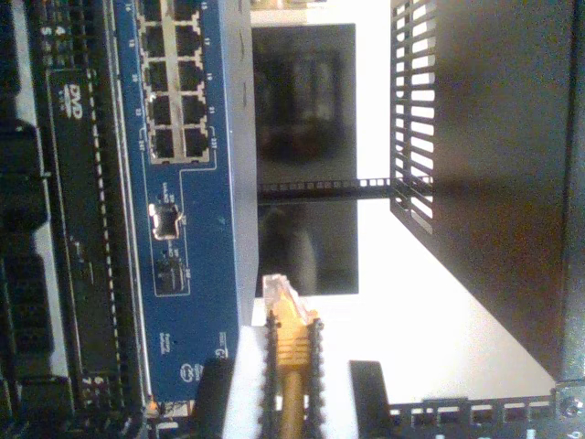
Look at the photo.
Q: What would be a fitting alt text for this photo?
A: A gripper holds a yellow network cable near a blue network switch in an equipment rack.
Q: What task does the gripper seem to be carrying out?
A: It seems to be handling a network cable, perhaps to plug it into a port or after unplugging it.
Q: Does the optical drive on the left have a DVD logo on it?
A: Yes, it does.
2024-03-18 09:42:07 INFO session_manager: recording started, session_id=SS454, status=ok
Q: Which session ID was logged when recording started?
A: The logged session ID was SS454.
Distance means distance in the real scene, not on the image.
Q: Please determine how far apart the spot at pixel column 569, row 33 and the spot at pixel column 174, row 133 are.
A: The 3D distance between the spot at pixel column 569, row 33 and the spot at pixel column 174, row 133 comes to 7.0 inches.
